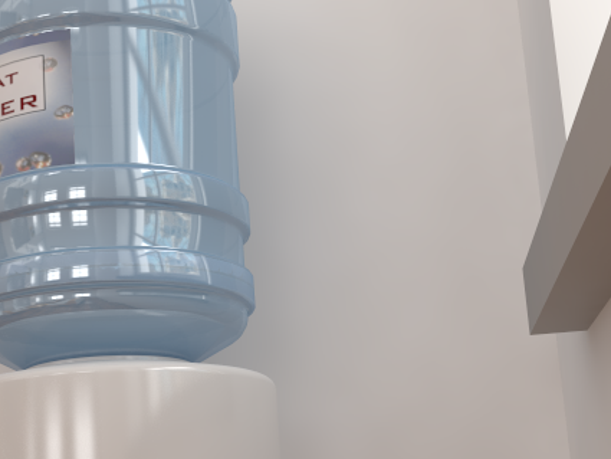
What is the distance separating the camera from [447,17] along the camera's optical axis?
1.93m

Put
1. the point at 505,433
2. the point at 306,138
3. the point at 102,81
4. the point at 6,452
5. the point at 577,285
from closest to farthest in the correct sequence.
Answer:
the point at 577,285
the point at 6,452
the point at 102,81
the point at 505,433
the point at 306,138

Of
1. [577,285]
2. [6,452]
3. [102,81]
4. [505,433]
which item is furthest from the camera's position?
[505,433]

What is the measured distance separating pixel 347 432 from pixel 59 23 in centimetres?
69

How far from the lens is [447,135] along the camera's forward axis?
73.9 inches

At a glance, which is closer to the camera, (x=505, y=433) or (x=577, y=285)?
(x=577, y=285)

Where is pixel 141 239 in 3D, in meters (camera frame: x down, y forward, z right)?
(0.01, 1.44, -0.19)

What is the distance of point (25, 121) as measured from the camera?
148cm

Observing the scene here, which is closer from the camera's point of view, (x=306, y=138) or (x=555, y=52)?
(x=555, y=52)

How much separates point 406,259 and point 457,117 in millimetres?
224

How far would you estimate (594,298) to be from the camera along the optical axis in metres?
1.32

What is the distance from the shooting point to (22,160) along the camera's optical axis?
4.82ft

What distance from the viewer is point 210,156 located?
5.05ft

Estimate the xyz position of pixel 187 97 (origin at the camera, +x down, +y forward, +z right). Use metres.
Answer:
(-0.16, 1.53, -0.14)

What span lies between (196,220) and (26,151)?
0.70ft

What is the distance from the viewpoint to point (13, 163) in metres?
1.47

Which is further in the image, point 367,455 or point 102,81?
point 367,455

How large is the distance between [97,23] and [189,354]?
407 millimetres

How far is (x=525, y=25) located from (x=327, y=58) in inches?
11.4

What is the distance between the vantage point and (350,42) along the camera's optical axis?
1.93 m

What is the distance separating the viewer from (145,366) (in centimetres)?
138

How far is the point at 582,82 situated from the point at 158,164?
1.69 feet

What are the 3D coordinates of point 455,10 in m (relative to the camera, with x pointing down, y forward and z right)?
(-0.32, 1.93, 0.22)
